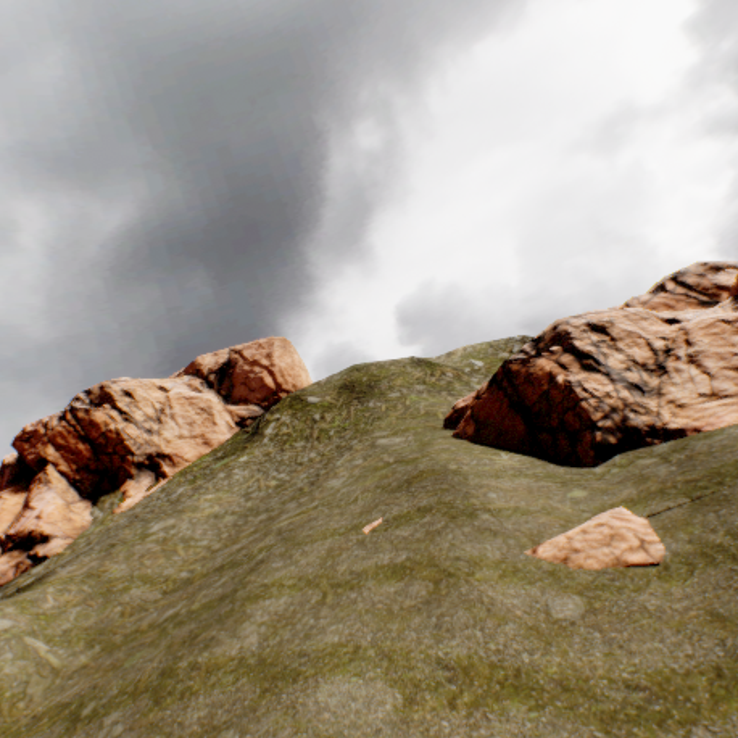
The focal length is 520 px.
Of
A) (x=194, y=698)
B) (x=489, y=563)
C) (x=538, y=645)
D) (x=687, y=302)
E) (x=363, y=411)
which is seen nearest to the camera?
(x=538, y=645)

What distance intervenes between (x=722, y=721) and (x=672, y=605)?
279 cm

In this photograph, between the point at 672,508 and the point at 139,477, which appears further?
the point at 139,477

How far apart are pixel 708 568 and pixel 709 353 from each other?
12040mm

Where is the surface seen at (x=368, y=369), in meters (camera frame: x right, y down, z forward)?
(-0.03, 0.15, 46.08)

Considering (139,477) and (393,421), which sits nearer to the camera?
(393,421)

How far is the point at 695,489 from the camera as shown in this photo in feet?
42.4

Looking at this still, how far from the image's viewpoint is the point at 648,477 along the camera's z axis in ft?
48.8

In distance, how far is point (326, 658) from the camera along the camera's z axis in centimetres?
1047

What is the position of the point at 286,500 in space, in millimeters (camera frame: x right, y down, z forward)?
(-4246, 6806, 26682)

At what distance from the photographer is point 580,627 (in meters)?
9.81

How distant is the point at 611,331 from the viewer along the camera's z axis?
74.9 ft

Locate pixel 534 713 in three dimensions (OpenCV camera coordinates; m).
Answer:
(2.64, 5.49, 8.18)

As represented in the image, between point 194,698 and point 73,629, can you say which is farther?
point 73,629

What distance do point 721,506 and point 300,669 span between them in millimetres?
9928

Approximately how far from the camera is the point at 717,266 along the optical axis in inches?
1677

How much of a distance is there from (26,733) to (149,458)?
31.9 metres

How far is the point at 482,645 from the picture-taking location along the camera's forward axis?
9868mm

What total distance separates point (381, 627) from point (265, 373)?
136 ft

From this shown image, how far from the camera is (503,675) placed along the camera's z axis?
356 inches

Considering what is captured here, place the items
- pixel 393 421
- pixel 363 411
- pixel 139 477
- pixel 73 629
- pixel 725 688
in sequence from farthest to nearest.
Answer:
pixel 139 477
pixel 363 411
pixel 393 421
pixel 73 629
pixel 725 688

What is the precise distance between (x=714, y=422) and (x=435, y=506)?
30.5 feet

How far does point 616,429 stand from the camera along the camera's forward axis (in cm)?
1844
